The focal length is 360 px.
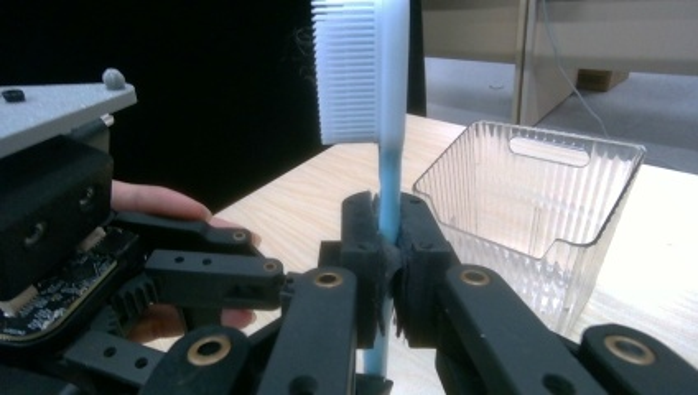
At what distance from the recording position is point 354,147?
52.1cm

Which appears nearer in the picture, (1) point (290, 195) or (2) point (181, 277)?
(2) point (181, 277)

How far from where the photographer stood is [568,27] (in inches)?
52.23

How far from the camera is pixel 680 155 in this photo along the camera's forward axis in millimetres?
1359

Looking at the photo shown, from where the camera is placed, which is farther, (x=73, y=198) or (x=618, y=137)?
(x=618, y=137)

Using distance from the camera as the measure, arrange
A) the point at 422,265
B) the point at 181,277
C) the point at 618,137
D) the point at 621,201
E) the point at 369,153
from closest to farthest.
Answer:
1. the point at 422,265
2. the point at 181,277
3. the point at 621,201
4. the point at 369,153
5. the point at 618,137

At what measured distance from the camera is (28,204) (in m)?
0.101

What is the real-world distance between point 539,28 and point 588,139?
1.442 m

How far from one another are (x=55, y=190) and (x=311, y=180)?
367 mm

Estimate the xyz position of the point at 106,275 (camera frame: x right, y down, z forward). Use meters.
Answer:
(-0.081, 0.026, 0.119)

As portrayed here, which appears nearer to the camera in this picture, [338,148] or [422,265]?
[422,265]

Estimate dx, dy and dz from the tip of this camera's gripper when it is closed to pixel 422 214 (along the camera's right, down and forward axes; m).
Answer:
(0.010, -0.002, -0.018)

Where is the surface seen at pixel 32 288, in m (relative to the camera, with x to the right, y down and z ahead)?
(-0.096, 0.028, 0.108)

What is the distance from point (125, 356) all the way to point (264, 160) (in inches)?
31.31

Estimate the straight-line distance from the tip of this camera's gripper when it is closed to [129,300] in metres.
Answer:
0.093

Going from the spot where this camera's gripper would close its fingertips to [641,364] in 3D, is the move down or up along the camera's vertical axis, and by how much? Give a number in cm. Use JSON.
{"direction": "down", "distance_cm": 1.8}

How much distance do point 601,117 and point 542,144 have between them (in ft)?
5.970

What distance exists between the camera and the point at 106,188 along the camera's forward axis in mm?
127

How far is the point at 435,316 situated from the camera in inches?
3.06

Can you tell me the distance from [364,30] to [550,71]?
71.85 inches

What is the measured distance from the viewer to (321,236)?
0.376 metres

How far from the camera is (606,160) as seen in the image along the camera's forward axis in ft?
0.735

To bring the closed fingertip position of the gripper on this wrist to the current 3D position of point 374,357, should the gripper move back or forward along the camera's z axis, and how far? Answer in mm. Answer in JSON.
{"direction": "back", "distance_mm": 23}

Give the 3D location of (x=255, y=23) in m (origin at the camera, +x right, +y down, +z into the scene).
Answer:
(-0.196, -0.367, 0.754)

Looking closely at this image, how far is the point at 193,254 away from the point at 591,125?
6.390 feet

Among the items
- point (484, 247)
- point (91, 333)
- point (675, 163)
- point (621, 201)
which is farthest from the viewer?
point (675, 163)

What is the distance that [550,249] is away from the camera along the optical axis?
18.4 centimetres
